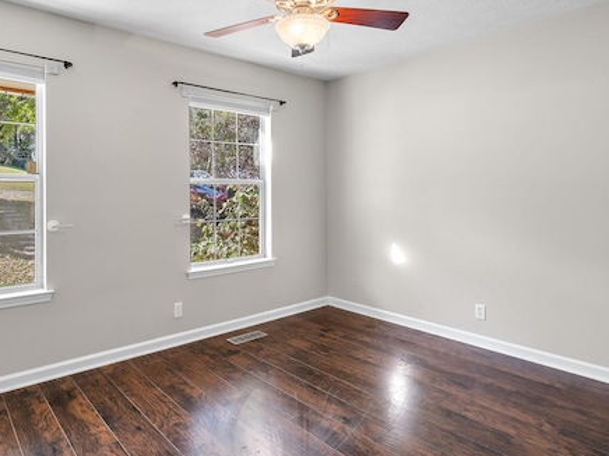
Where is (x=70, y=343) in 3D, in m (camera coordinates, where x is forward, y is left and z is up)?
(2.86, 1.68, -0.83)

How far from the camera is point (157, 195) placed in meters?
3.29

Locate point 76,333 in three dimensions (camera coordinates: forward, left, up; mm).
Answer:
(2881, 1653, -766)

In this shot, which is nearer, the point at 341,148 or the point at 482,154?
the point at 482,154

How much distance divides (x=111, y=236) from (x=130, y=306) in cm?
58

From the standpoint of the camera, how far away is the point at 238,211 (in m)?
4.05

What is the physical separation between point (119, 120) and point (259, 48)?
4.47ft

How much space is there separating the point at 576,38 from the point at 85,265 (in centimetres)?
385

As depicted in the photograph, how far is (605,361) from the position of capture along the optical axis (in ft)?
10.5

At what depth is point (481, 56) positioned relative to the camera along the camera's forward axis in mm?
3588

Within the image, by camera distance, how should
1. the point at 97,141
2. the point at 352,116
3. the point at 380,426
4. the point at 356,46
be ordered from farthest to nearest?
the point at 352,116
the point at 356,46
the point at 97,141
the point at 380,426

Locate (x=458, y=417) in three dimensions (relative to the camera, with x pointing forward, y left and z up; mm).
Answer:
(2600, -862, -1081)

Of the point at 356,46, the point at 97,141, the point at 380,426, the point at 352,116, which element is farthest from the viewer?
the point at 352,116

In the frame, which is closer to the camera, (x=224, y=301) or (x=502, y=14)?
(x=502, y=14)

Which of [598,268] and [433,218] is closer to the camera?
[598,268]

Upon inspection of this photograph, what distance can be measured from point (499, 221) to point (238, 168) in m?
2.30

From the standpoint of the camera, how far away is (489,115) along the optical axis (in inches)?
141

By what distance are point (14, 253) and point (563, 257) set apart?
388 cm

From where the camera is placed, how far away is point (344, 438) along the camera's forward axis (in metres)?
2.30

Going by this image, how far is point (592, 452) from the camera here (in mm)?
2343

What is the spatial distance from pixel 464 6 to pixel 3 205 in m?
3.38

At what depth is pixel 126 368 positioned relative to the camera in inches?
118

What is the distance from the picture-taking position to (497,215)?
3.62m
